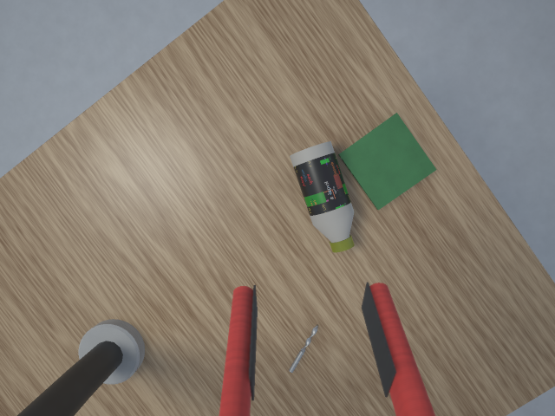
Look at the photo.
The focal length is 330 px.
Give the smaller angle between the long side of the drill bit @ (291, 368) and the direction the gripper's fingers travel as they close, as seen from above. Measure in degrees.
60
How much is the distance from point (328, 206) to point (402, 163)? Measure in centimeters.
13
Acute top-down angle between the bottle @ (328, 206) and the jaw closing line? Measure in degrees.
72
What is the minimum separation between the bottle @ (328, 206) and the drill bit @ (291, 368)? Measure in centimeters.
11
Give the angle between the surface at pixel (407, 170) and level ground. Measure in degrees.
0
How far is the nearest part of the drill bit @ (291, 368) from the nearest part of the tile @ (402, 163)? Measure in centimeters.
18
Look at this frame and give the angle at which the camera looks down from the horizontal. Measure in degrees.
85
